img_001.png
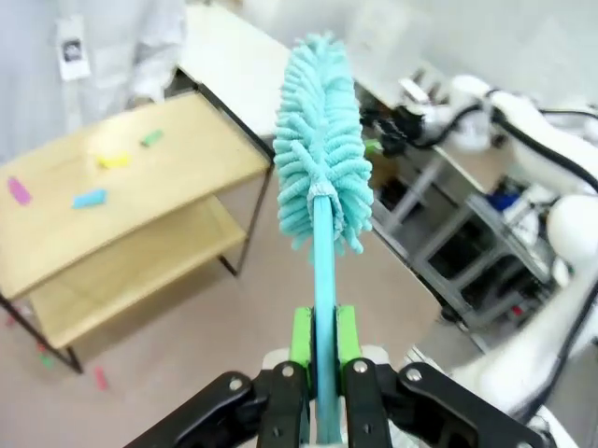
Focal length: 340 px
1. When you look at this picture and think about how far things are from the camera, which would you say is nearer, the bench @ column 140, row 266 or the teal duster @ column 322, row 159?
The teal duster.
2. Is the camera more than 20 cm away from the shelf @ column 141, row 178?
Yes.
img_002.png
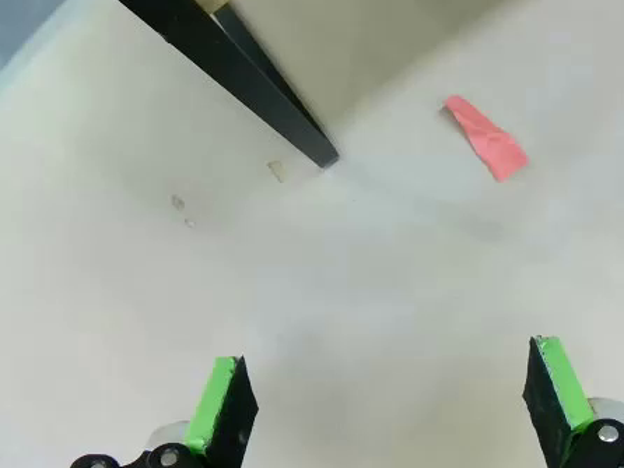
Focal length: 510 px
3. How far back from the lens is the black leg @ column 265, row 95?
15.3 cm.
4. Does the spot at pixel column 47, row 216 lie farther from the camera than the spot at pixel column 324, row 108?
Yes.
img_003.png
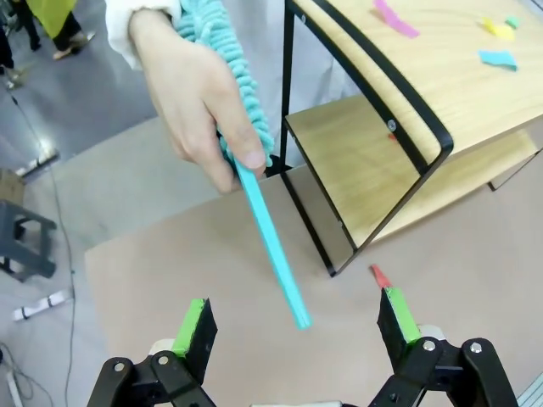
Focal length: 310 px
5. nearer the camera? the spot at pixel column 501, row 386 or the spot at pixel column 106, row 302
The spot at pixel column 501, row 386.
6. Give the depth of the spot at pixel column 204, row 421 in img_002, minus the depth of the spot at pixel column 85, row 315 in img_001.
-32.0 cm.
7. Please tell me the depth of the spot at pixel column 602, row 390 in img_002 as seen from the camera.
20.8 cm.
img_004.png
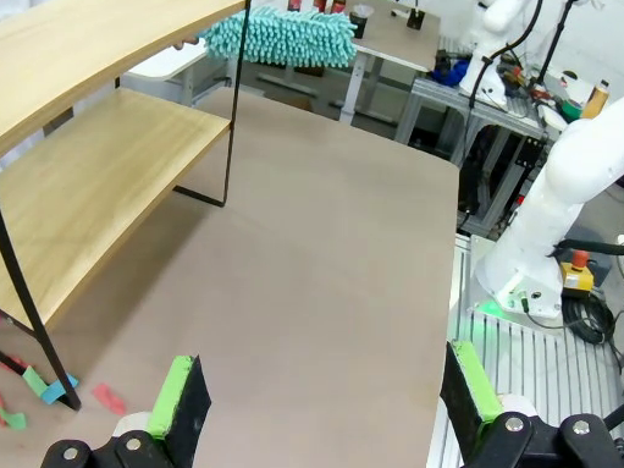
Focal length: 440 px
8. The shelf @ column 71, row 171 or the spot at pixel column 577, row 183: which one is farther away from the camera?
The spot at pixel column 577, row 183.
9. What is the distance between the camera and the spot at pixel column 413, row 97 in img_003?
16.0 cm.
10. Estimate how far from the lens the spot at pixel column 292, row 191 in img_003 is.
53.5 cm.
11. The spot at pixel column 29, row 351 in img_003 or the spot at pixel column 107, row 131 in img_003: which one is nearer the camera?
The spot at pixel column 29, row 351 in img_003.
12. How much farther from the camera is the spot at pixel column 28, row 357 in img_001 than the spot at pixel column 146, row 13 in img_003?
25.8 cm.
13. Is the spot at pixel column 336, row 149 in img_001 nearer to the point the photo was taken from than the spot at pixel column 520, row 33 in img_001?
Yes.
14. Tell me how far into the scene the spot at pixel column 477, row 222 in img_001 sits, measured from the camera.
230.3 cm.
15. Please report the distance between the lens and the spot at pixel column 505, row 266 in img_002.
22.6 cm.
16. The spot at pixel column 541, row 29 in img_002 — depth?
22.9 cm.
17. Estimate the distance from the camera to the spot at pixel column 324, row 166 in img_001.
17.4 cm.
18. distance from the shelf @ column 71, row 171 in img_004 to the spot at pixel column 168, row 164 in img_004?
11.9 cm.
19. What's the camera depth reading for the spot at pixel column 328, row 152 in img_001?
17.8 cm.
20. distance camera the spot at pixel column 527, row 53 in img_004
269.8 cm.
